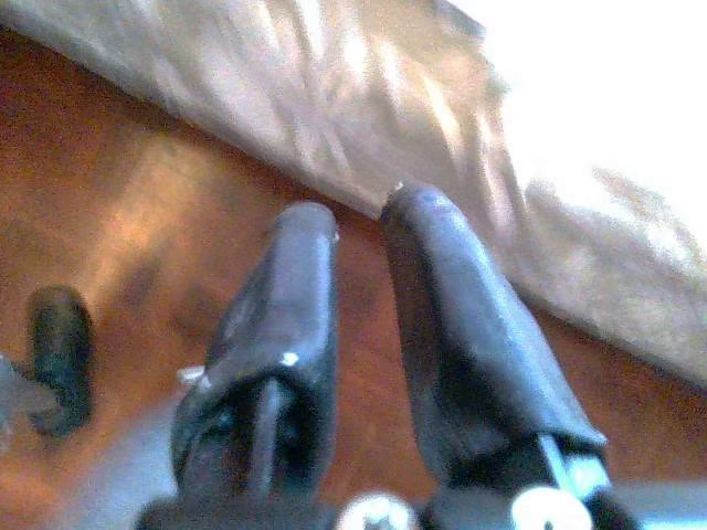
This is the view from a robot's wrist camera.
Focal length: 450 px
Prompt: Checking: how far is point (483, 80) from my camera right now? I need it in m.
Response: 0.275 m

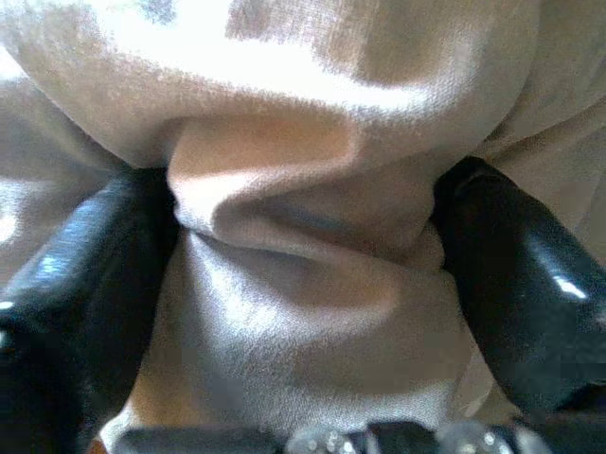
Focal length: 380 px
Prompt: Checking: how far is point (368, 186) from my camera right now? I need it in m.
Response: 0.067 m

